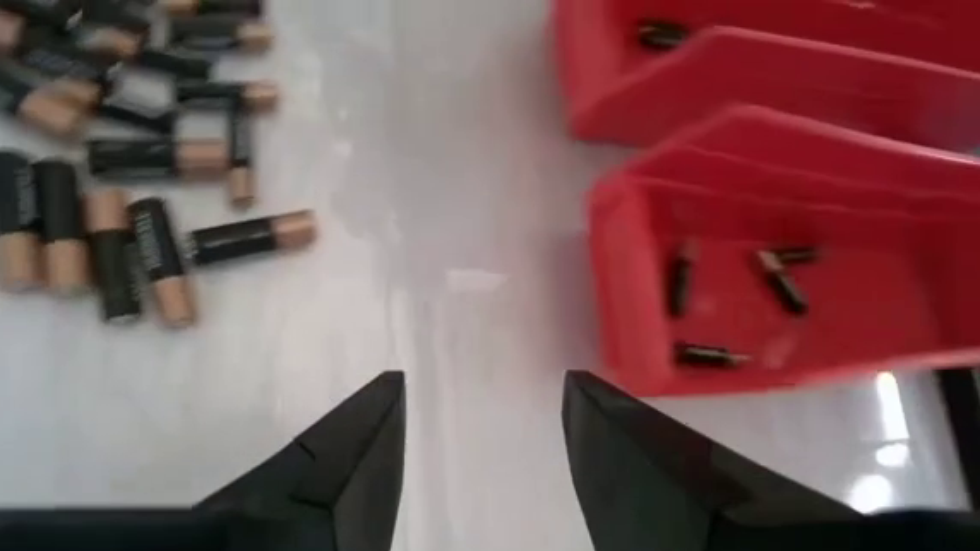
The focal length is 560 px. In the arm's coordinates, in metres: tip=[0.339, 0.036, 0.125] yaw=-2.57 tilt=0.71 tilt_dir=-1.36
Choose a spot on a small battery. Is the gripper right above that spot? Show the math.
Small battery: at (155, 238)
Going straight down, the gripper lands at: (368, 437)
Error right in the image ≈ -0.085 m
Error up in the image ≈ 0.067 m
Image right, in the arm's axes = (cos(yaw), sin(yaw)) = (cos(-2.57), sin(-2.57)) = (-0.841, -0.541)
Image up, in the arm's axes = (-sin(yaw), cos(yaw)) = (0.541, -0.841)
Move = error right × image right + error up × image up = -0.085 × (-0.841, -0.541) + 0.067 × (0.541, -0.841) = (0.108, -0.010) m
Target = tip + move = (0.339, 0.036) + (0.108, -0.010) = (0.447, 0.026) m
Distance to move = √(0.108² + (-0.010)²) = 0.108 m
Lined up (within 0.02 m)? 0.108 ≥ 0.02, so no
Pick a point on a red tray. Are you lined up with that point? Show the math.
Red tray: at (764, 180)
Going straight down, the gripper lands at: (368, 437)
Error right in the image ≈ 0.162 m
Error up in the image ≈ 0.112 m
Image right, in the arm's axes = (cos(yaw), sin(yaw)) = (cos(-2.57), sin(-2.57)) = (-0.841, -0.541)
Image up, in the arm's axes = (-sin(yaw), cos(yaw)) = (0.541, -0.841)
Move = error right × image right + error up × image up = 0.162 × (-0.841, -0.541) + 0.112 × (0.541, -0.841) = (-0.076, -0.182) m
Target = tip + move = (0.339, 0.036) + (-0.076, -0.182) = (0.263, -0.146) m
Distance to move = √((-0.076)² + (-0.182)²) = 0.197 m
Lined up (within 0.02 m)? 0.197 ≥ 0.02, so no
